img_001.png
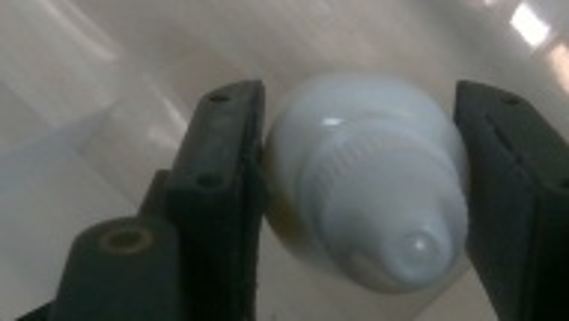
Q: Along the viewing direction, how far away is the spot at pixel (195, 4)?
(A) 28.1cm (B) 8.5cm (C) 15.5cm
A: (C)
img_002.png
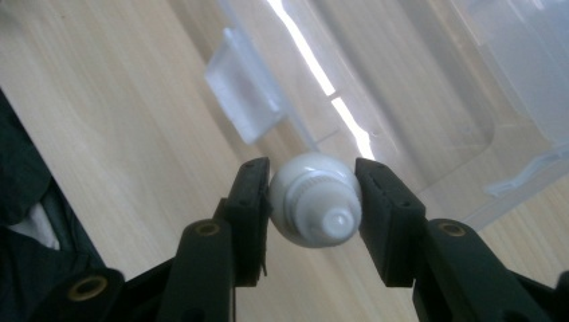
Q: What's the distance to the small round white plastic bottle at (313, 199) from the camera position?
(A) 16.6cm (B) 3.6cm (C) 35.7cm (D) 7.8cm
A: (D)
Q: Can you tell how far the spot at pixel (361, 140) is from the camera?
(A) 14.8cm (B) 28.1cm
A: (B)
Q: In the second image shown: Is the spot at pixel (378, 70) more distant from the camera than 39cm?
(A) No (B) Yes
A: (A)
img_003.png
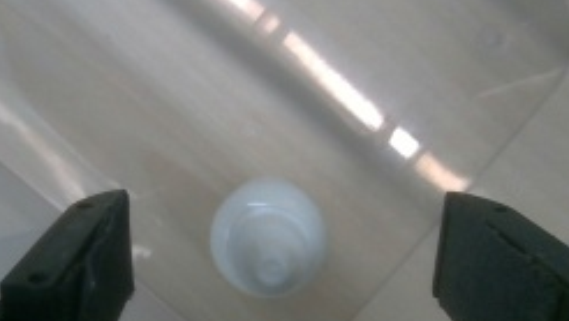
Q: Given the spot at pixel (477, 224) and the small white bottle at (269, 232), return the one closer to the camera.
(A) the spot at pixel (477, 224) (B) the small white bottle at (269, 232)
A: (A)
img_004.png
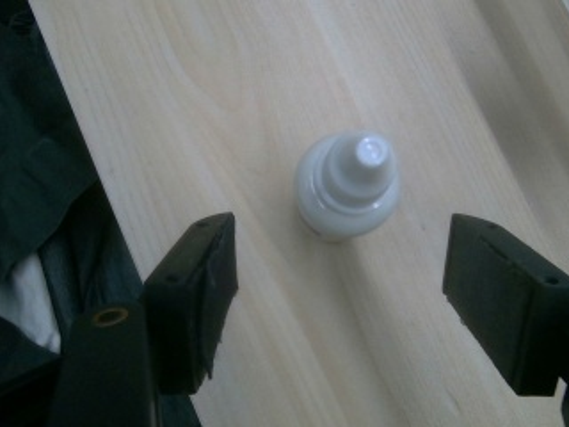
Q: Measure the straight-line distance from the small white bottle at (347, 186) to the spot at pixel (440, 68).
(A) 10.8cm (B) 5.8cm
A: (A)
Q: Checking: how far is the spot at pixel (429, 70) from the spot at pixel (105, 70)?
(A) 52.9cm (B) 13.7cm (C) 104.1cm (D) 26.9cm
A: (B)
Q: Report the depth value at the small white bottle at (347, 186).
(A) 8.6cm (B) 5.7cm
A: (A)
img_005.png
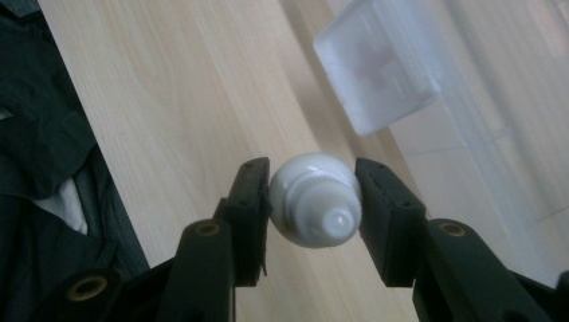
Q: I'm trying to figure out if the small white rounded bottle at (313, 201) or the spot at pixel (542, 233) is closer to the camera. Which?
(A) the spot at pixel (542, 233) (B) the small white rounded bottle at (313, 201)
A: (B)
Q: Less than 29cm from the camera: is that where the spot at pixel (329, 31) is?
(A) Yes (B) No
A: (A)
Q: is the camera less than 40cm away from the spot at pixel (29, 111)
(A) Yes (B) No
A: (A)
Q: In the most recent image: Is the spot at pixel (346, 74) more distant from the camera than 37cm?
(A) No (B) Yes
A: (A)
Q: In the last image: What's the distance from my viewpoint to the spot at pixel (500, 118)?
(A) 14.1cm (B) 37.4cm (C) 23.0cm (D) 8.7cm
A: (C)
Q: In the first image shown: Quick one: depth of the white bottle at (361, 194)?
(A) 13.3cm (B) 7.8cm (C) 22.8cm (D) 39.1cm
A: (B)
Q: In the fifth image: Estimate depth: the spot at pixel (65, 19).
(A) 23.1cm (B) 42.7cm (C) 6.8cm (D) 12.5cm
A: (A)
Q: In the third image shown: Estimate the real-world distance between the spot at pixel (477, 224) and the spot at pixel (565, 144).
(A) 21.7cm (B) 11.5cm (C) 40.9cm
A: (B)
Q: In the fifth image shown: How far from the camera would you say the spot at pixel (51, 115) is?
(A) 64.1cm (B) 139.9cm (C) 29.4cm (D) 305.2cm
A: (C)
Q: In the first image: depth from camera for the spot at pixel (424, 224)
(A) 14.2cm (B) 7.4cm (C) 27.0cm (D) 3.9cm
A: (B)
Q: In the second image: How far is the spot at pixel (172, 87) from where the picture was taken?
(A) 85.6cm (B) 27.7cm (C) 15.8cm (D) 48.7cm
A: (B)
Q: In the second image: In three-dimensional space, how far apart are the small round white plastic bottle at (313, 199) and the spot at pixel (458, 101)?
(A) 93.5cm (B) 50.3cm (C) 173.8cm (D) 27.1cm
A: (D)
